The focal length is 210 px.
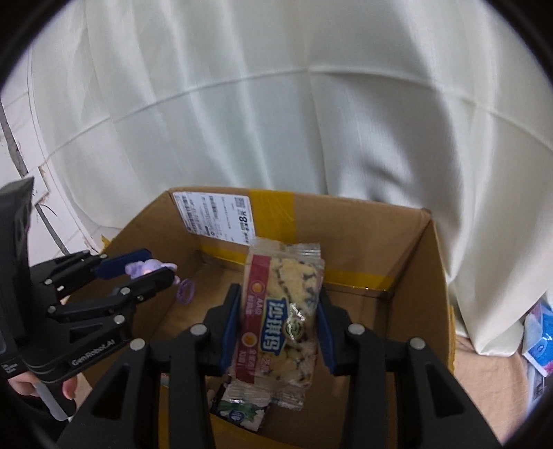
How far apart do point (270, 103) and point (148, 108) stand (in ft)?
0.465

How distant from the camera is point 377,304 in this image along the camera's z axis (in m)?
0.248

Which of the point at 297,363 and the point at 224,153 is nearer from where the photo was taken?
the point at 297,363

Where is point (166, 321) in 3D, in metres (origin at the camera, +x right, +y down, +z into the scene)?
(-0.173, 0.137, 0.275)

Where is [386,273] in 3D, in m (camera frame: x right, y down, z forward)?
(0.129, 0.047, 0.223)

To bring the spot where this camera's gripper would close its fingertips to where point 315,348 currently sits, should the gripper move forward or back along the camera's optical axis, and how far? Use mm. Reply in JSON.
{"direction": "back", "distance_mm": 37}

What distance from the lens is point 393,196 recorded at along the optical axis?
175 millimetres

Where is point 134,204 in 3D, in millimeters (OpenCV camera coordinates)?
(-243, -48, 299)

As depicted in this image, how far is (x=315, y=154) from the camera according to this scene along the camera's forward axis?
0.209 m

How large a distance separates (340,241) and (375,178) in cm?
8.0

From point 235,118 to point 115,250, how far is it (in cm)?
20.3

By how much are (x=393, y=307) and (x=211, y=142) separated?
0.290m

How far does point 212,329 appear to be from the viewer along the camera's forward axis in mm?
76

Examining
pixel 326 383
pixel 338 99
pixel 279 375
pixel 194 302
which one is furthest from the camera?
pixel 194 302

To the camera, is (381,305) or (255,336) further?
(381,305)

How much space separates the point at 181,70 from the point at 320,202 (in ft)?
0.665

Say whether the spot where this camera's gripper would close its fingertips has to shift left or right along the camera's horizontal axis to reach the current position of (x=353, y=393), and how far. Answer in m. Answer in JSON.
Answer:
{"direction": "right", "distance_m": 0.021}

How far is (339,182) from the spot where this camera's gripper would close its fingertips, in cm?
12.1

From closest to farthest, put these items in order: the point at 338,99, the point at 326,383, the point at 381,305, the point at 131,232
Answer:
the point at 338,99 < the point at 326,383 < the point at 131,232 < the point at 381,305

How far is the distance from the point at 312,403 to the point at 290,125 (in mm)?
302

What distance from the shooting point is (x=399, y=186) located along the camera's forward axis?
16.2 cm

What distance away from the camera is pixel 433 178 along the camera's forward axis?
0.419 feet

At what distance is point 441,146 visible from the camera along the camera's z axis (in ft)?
0.330

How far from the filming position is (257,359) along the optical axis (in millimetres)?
90

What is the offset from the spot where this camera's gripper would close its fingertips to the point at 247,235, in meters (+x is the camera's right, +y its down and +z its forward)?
(-0.040, -0.033, 0.140)

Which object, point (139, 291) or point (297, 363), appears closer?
point (297, 363)

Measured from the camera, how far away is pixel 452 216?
13.6 centimetres
